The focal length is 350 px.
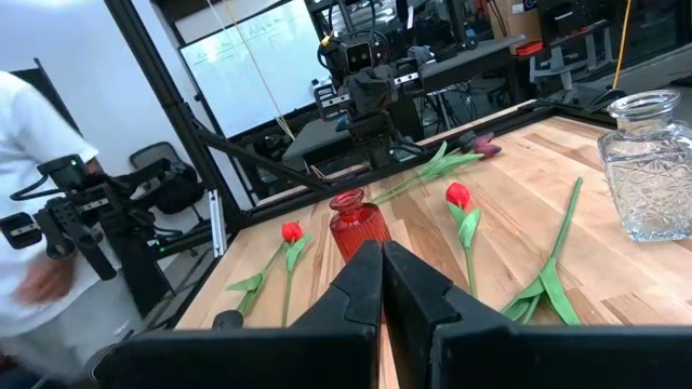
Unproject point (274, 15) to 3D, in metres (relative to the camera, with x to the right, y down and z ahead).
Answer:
(-0.683, -1.557, 3.025)

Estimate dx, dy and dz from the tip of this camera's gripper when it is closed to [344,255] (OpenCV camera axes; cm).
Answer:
(-1.9, 4.1, 23.4)

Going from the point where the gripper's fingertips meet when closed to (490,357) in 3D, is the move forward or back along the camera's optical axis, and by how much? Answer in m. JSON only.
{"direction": "back", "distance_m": 0.068}

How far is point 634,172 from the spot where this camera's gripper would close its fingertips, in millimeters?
286

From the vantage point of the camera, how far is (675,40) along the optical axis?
132.32 inches

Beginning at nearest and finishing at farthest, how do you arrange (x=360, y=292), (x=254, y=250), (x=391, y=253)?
(x=360, y=292)
(x=391, y=253)
(x=254, y=250)

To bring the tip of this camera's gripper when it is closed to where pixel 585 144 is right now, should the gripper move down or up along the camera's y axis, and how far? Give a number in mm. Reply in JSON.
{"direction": "up", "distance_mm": 100}

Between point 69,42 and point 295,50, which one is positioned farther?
point 295,50

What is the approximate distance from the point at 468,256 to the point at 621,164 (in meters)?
0.174

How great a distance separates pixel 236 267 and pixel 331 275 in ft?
0.759

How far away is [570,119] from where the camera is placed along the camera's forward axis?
680mm

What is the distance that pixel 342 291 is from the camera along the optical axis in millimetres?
70

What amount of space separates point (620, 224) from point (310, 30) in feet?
10.381

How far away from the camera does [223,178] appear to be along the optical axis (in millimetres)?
783

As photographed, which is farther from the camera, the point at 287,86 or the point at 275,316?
the point at 287,86

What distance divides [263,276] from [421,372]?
1.701 feet

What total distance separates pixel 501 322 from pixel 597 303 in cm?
29.6

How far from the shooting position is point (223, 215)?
793mm

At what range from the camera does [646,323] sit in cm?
25.4

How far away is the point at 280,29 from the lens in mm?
3053

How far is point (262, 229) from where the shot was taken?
0.766 metres

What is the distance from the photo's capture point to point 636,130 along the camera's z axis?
0.958ft

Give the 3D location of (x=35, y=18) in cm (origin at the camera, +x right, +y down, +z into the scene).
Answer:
(-216.5, -119.9, 237.1)

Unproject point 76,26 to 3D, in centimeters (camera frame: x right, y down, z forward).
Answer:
(-197.3, -120.2, 247.4)

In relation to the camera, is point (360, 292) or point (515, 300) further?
point (515, 300)

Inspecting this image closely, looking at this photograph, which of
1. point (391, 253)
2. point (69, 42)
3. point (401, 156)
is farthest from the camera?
point (69, 42)

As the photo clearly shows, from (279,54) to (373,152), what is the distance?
2.717 meters
